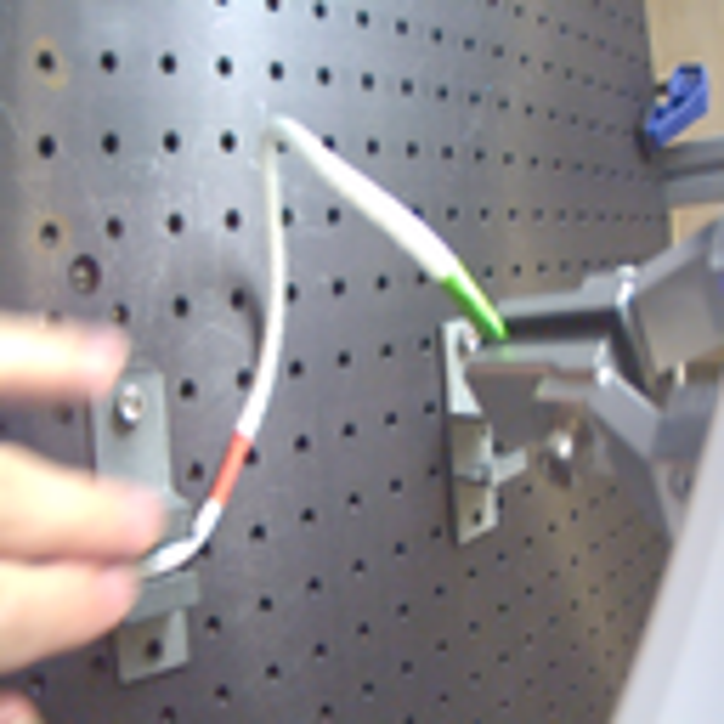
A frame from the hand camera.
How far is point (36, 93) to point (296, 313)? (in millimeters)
126 mm
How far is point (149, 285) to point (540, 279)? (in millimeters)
233 mm
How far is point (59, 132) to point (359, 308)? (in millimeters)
142 mm
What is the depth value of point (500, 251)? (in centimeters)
32.9 cm
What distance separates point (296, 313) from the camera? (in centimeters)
25.2 cm
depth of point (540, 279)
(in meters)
0.351 m
